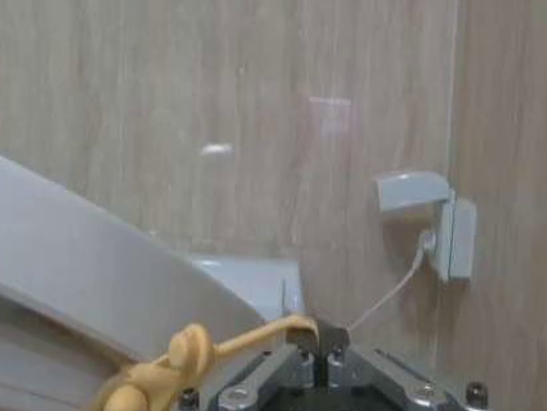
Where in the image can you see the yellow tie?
(139,394)

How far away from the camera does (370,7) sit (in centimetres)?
76.7

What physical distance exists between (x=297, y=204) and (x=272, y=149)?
0.299 ft

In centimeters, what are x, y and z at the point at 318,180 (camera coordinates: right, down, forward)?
(8.6, -3.5, 80.0)

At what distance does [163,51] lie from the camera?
0.80m

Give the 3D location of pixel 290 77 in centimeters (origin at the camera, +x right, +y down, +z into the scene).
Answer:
(3.3, -17.7, 79.0)

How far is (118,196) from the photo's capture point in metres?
0.82

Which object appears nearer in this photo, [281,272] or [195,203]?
[281,272]

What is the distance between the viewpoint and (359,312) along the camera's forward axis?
80.1cm

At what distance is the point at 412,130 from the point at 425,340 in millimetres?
298

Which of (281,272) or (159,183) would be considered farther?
(159,183)

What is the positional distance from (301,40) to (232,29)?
0.416ft

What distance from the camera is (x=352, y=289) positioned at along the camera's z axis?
0.81 meters

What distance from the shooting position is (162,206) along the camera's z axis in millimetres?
821

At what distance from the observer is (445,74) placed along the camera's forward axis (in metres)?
0.76

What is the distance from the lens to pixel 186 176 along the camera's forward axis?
81.5 centimetres

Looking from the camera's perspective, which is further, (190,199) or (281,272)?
(190,199)

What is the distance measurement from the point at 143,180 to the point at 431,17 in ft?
1.89
